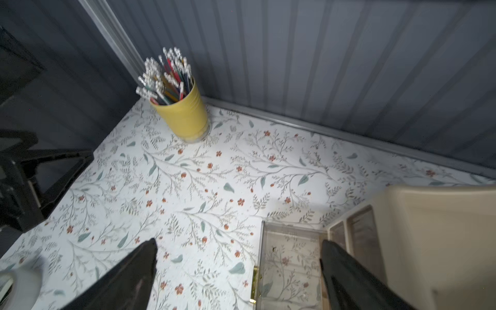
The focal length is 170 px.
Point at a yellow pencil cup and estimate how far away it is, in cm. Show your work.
Location: (185, 117)
Edges: (168, 125), (205, 106)
Size in pixels = √((205 − 168)² + (125 − 106)²) = 42 px
Real size ≈ 10.2 cm
Distance = focal length × real size / size in pixels = 170 × 10.2 / 42 = 41.3 cm
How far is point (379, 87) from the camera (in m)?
0.355
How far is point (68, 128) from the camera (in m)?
0.500
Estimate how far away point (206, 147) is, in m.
0.497
